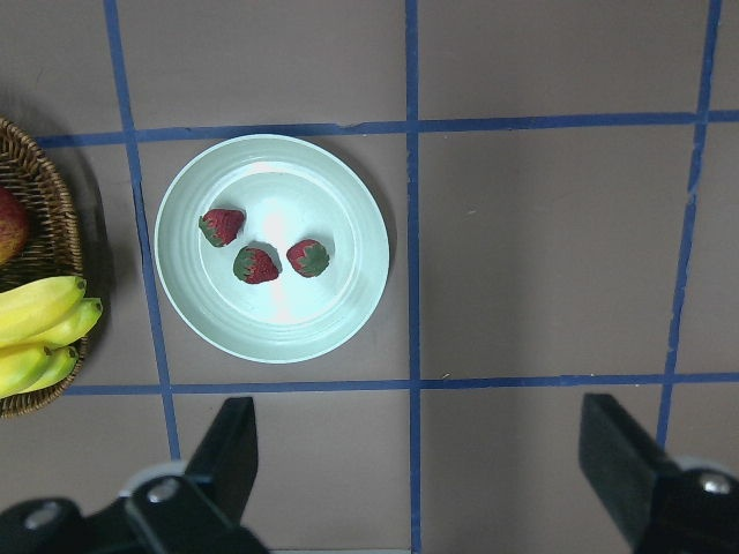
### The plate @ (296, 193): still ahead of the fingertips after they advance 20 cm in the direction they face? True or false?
true

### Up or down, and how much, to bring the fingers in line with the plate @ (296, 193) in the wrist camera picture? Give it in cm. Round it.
4 cm up

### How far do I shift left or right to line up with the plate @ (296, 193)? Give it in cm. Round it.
9 cm left

